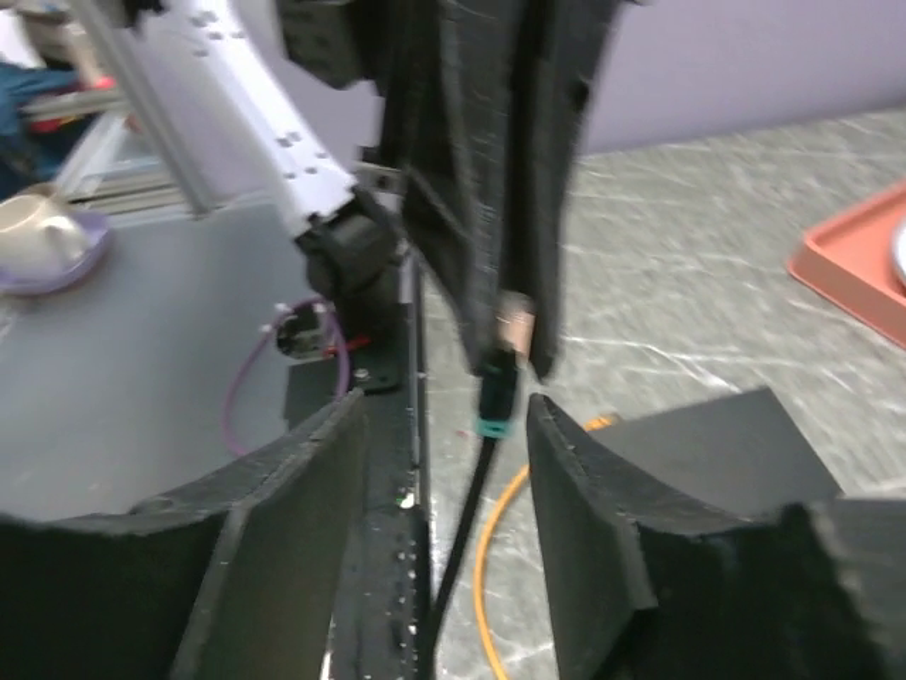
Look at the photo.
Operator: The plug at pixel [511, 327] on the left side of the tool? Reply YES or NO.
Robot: NO.
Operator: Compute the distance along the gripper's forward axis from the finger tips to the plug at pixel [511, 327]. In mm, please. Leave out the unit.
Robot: 22
